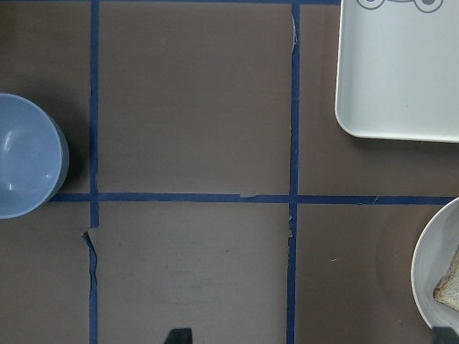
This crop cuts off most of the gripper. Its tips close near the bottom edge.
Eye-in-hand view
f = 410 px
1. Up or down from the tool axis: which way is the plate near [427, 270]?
Down.
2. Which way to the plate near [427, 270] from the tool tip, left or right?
Right.
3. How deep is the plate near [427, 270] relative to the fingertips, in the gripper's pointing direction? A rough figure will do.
32 cm.
